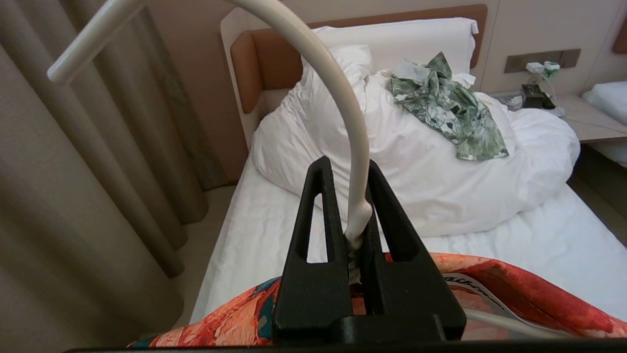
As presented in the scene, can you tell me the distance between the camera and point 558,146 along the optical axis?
1.078m

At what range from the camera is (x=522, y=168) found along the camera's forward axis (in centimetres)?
97.4

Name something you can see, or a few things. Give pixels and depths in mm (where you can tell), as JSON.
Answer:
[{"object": "cream hanger", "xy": [356, 122]}, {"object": "bunched duvet", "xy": [416, 171], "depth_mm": 939}, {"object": "green leaf-print garment", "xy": [450, 108], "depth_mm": 927}]

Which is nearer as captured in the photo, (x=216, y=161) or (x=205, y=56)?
(x=205, y=56)

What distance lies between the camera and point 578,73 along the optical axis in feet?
5.638

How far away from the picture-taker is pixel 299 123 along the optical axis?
114.7 cm

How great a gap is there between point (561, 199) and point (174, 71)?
1889 mm

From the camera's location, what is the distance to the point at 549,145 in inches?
42.40

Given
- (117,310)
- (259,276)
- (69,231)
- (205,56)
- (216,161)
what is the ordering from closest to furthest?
1. (259,276)
2. (69,231)
3. (117,310)
4. (205,56)
5. (216,161)

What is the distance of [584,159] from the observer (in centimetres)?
189.6

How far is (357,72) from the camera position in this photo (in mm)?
1028

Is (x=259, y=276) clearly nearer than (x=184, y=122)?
Yes

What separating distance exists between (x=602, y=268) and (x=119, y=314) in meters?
1.811

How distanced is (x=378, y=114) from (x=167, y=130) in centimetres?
134.5

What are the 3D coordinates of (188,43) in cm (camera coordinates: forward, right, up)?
(168.8, -66.9, 73.3)

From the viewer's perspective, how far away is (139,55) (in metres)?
1.612

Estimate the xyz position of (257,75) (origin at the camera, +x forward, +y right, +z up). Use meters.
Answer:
(1.564, -0.279, 0.523)

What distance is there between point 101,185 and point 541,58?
2.251m
